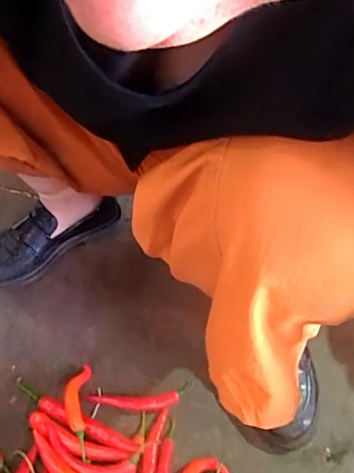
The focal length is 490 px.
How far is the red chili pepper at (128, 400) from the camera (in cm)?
59.2
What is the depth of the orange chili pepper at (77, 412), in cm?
57.7
